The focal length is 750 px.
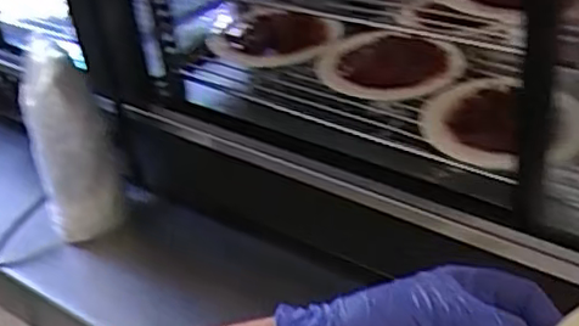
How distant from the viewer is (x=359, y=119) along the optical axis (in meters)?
0.73

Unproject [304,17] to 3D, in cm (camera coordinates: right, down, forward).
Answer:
(1.8, -17.2, 88.8)

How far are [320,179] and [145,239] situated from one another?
276 millimetres

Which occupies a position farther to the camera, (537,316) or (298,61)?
(298,61)

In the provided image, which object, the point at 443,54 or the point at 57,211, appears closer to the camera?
the point at 443,54

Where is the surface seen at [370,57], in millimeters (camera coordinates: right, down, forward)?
(87, -113, 809)

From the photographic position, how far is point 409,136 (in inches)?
27.27

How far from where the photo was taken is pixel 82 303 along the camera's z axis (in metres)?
0.81

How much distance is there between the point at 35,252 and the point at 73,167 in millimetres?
117

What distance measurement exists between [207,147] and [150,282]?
16.2cm

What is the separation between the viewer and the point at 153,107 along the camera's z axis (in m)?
0.84

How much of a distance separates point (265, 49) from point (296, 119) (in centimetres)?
12.3

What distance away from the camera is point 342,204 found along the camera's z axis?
714mm

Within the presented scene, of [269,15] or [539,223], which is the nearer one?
[539,223]

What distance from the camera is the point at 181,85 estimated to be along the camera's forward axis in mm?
848

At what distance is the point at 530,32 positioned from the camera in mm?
662

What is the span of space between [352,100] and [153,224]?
30.1 centimetres

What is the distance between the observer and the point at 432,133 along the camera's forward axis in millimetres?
698

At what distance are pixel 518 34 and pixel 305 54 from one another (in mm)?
248

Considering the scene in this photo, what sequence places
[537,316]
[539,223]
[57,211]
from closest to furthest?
[537,316]
[539,223]
[57,211]

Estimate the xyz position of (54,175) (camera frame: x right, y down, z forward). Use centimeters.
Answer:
(-25.7, 1.4, 82.7)

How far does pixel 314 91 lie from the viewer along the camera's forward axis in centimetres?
78.7

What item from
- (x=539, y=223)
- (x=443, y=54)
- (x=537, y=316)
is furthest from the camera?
(x=443, y=54)
